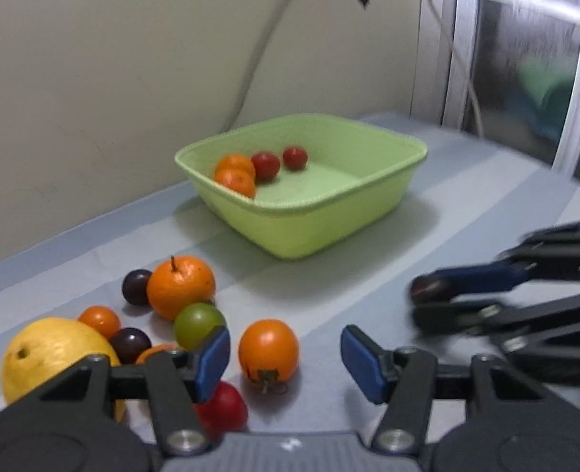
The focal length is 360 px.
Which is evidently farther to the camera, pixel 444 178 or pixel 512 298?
pixel 444 178

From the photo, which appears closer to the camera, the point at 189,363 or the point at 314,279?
the point at 189,363

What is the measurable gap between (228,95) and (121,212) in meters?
0.173

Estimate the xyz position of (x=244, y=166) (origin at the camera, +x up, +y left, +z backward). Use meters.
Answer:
(0.062, 0.041, -0.311)

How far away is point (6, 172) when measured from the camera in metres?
0.245

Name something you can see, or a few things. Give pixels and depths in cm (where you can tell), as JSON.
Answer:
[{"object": "cable", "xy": [264, 47]}, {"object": "yellow citrus", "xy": [44, 358], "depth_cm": 11.5}, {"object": "green basket", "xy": [331, 229], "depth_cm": 23.8}, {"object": "green fruit", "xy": [199, 324]}, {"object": "persimmon", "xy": [268, 351], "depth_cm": 15.9}, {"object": "red fruit", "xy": [225, 408], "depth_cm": 13.7}]

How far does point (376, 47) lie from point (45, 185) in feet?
1.586

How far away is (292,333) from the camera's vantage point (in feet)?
0.556

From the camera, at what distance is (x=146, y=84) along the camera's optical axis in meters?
0.305

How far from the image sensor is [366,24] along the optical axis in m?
0.446

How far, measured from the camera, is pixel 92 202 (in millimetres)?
320

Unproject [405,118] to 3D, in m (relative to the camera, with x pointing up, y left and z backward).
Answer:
(0.190, -0.184, -0.530)

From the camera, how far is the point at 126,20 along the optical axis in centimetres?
25.9

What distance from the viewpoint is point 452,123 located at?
604mm

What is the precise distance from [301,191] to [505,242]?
189 mm

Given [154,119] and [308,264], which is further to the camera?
[154,119]

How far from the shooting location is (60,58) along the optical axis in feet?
0.775

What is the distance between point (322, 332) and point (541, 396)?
5.52 inches
